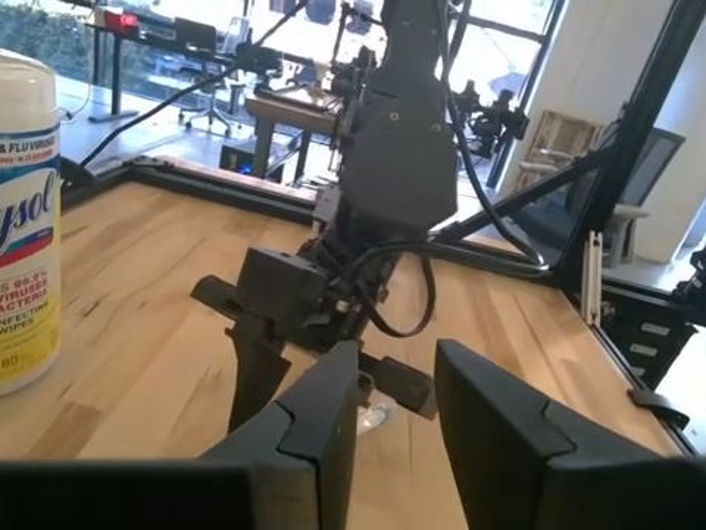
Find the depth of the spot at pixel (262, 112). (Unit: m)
1.963
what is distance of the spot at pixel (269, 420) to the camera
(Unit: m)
0.067
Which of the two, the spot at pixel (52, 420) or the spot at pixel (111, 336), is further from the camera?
spot at pixel (111, 336)
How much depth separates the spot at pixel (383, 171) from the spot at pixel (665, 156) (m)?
2.091
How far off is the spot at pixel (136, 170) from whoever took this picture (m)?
0.767
